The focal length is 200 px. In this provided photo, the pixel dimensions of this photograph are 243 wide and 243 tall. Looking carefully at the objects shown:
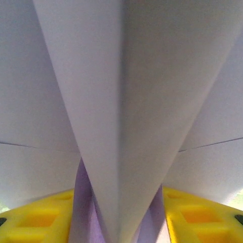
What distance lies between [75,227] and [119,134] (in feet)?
0.12

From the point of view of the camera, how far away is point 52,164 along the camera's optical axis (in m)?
0.08

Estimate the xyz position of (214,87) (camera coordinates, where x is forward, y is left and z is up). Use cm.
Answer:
(7.3, -3.4, 1.2)

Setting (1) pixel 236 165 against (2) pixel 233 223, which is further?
(1) pixel 236 165

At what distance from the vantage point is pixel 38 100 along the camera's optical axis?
7.3 centimetres

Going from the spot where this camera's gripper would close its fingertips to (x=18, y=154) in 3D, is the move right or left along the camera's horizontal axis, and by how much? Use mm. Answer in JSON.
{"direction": "left", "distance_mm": 42}

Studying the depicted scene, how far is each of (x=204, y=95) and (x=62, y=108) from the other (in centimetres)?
5.4

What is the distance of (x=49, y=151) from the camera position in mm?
82

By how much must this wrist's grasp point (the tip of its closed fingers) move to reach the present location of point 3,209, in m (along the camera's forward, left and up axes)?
(0.000, 0.055, -0.007)

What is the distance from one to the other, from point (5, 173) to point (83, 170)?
0.119 ft

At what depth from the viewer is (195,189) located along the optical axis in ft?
0.30

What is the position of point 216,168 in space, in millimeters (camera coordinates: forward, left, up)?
(87, -41, -21)

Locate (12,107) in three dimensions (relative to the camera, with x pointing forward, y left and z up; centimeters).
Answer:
(7.4, 4.1, 0.5)

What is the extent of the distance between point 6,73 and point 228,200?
4.31 inches

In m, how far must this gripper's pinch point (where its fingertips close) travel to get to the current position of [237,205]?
0.06

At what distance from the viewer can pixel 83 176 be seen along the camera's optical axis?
80 millimetres

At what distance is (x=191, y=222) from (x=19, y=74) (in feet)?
0.27

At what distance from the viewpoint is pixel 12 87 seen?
0.07m

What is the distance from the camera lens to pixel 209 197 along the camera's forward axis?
3.68 inches

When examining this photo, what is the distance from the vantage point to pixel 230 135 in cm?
8.1

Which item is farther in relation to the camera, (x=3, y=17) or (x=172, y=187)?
(x=172, y=187)

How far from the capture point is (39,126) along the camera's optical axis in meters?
0.08
